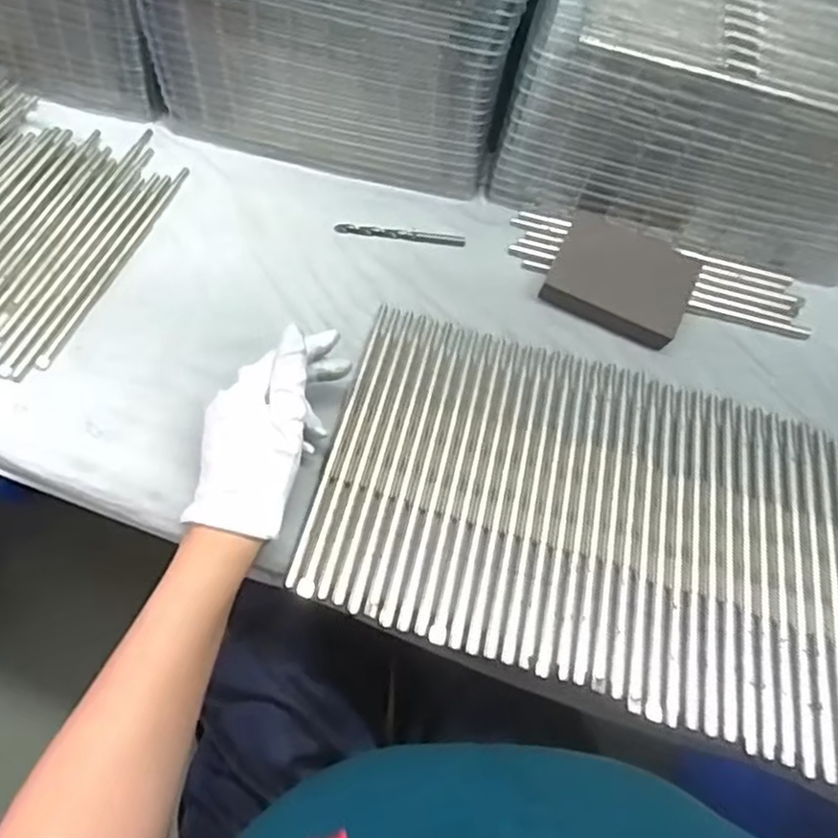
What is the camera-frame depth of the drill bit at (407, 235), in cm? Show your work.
Edges: (333, 228), (465, 242)
Physical size across the view ≈ 10.8 cm
Apparent size = √((465 − 333)² + (242 − 228)²) = 133 px
Focal length ≈ 670 px
Depth = focal length × physical size ÷ apparent size = 670 × 10.8 ÷ 133 = 54.4 cm
